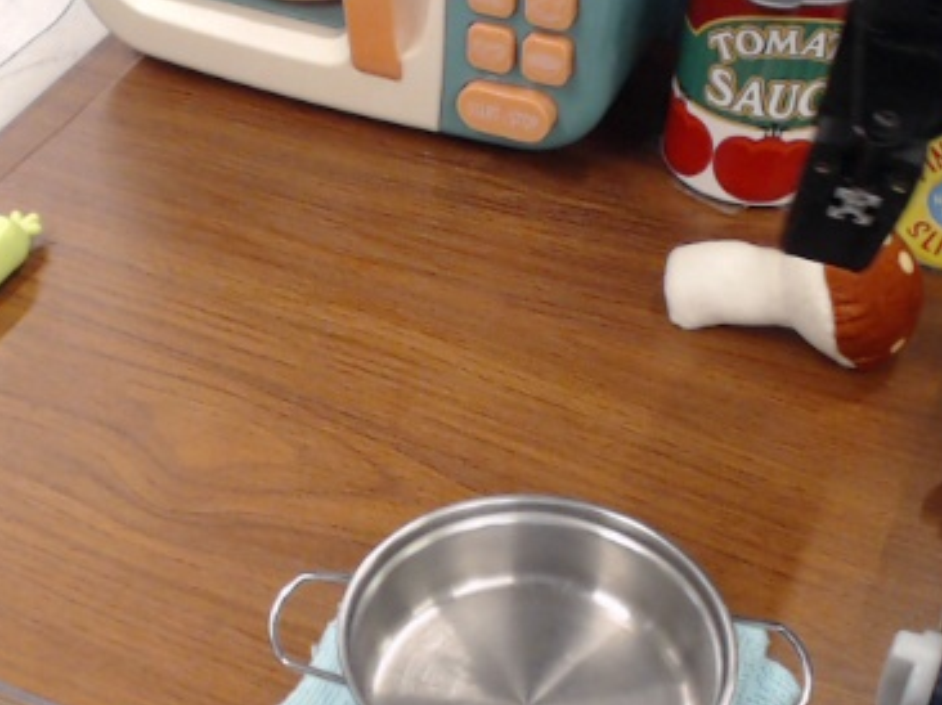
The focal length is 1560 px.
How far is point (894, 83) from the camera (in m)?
0.40
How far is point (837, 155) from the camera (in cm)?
40.5
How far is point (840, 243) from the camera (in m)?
0.44
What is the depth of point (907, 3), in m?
0.39
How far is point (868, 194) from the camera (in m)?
0.40
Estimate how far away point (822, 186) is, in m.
0.41
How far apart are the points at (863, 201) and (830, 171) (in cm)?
1.3
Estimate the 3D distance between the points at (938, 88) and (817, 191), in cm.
3.9
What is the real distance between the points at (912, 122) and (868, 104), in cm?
1.2
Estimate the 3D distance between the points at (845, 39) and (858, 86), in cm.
1.8
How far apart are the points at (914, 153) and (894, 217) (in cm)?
1.9
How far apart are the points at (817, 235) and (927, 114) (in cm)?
5.8
